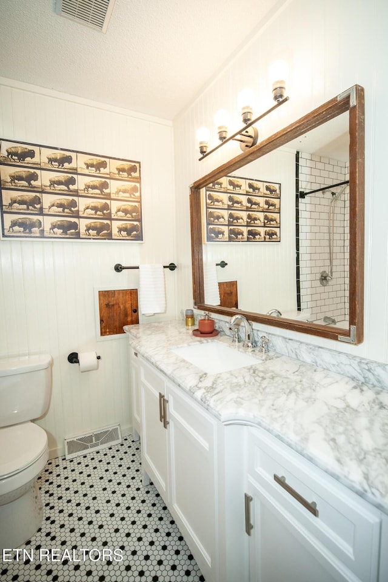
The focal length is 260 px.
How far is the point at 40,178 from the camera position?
1780 millimetres

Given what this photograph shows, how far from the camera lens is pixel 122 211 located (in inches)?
81.0

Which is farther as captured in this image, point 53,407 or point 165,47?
point 53,407

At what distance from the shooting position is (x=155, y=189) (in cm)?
220

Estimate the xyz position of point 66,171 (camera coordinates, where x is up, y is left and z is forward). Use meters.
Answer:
(0.84, 0.90, 1.86)

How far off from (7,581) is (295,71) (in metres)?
2.56

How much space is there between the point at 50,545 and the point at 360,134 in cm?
224

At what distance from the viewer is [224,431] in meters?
0.84

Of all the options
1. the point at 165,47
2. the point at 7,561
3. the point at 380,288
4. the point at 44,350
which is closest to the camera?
the point at 380,288

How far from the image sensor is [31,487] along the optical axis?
55.2 inches

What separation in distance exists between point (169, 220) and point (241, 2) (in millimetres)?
1345

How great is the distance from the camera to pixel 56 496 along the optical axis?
1.60 m

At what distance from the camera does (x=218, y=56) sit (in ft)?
5.04

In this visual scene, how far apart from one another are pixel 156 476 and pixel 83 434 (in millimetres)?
857

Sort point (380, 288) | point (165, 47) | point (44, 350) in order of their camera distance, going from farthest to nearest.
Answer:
point (44, 350) > point (165, 47) > point (380, 288)

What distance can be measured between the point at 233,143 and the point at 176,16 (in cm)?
63

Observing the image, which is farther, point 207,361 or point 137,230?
point 137,230

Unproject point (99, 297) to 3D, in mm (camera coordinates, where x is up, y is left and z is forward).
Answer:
(-53, 717, 2010)

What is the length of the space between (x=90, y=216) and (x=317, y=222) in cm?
155

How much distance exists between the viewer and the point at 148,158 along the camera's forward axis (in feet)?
7.08

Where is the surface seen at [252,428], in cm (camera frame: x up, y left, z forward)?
(-43, -18, 82)

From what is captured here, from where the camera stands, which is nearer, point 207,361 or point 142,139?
point 207,361

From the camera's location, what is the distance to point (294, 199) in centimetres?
123
